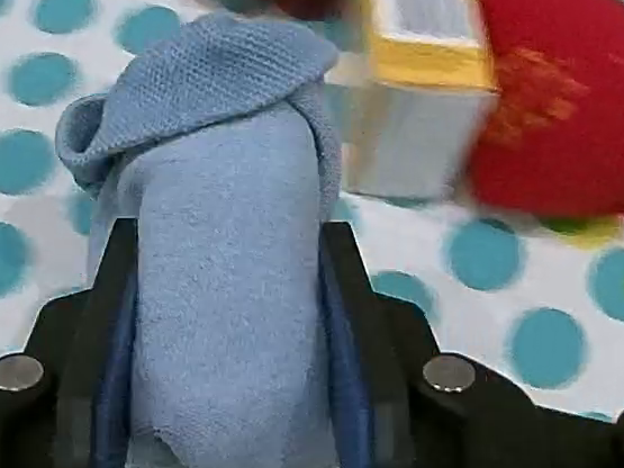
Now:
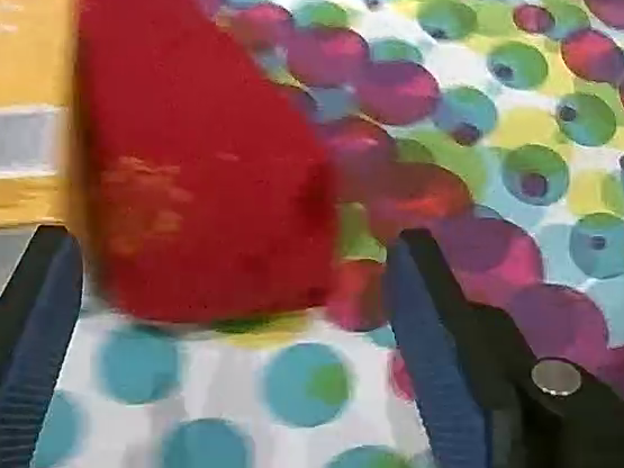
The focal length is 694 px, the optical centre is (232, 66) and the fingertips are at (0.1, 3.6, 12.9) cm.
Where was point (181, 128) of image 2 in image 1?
[575, 29]
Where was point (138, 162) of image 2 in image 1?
[533, 54]
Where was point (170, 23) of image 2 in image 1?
out of view
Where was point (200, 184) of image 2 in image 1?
[593, 80]
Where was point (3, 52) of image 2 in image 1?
out of view
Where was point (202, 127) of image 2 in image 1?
[594, 31]
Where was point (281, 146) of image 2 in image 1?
out of view
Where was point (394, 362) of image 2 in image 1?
out of view
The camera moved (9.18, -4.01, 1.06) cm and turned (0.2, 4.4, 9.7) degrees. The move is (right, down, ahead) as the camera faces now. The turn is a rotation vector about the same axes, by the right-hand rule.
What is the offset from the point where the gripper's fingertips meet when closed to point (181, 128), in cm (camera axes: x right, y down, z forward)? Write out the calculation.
Match in image 1: (575, 29)
Lens distortion: too large to triangulate
Estimated depth ≈ 17.2 cm
Right of the camera = (x - centre x) * depth / focal length = (181 - 232) * 17.2 / 694 = -1.3 cm
Down from the camera = (y - centre y) * depth / focal length = (128 - 66) * 17.2 / 694 = 1.5 cm
Offset = (right, down, depth) - fingertips = (-1.3, 1.5, 17.2) - (0.1, 3.6, 12.9) = (-1.4, -2.1, 4.3) cm
Between the fingers? no
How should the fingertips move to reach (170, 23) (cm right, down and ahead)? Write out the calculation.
Match in image 1: out of view, so can't triangulate
Estimated depth ≈ 19.6 cm
Right of the camera = (x - centre x) * depth / focal length = (170 - 232) * 19.6 / 694 = -1.8 cm
Down from the camera = (y - centre y) * depth / focal length = (23 - 66) * 19.6 / 694 = -1.2 cm
Offset = (right, down, depth) - fingertips = (-1.8, -1.2, 19.6) - (0.1, 3.6, 12.9) = (-1.9, -4.8, 6.7) cm
Between the fingers? no
